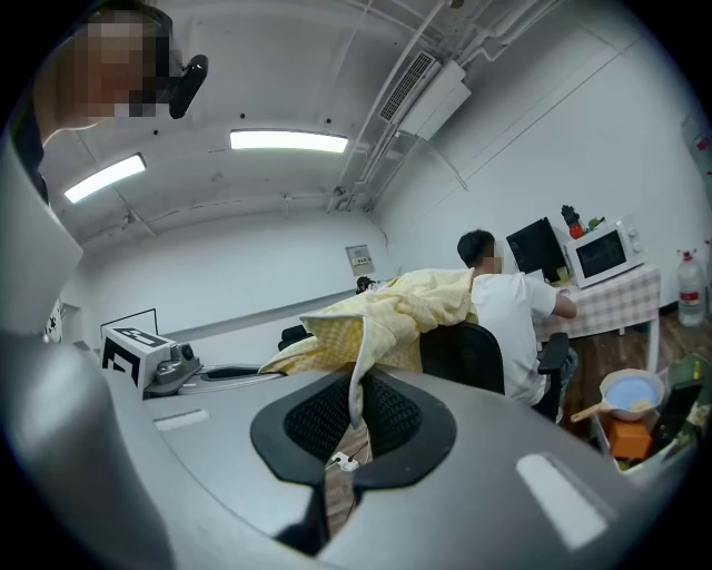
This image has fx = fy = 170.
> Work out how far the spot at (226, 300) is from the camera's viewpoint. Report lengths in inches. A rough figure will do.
Estimated at 81 inches.
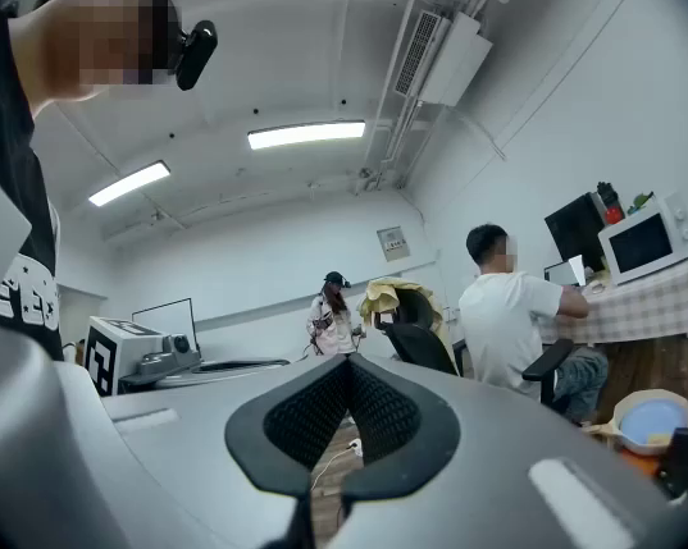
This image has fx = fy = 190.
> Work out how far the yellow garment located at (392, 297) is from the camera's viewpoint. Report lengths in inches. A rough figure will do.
Estimated at 23 inches.
